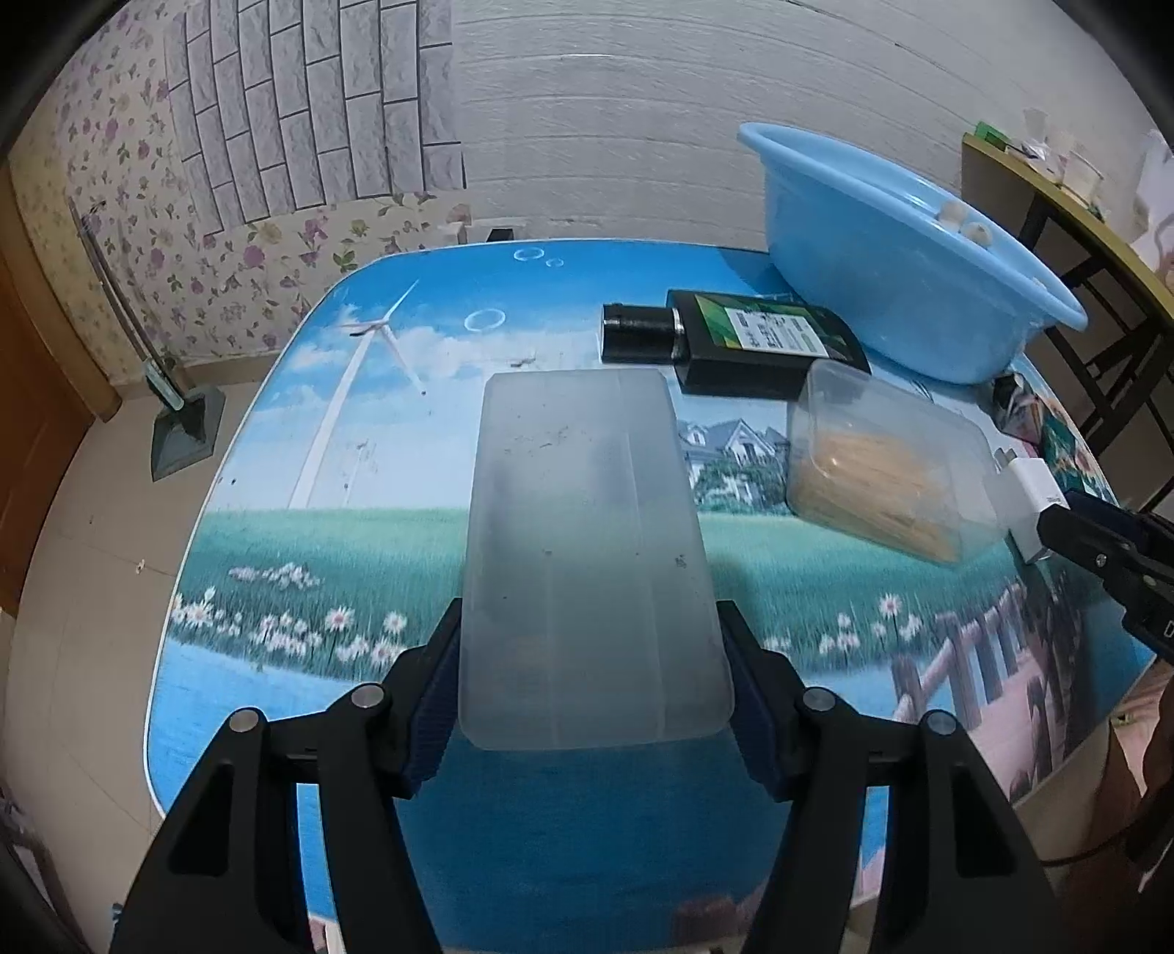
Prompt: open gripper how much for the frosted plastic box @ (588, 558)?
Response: Around 6 cm.

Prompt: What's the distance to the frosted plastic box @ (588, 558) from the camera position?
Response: Around 11 cm.

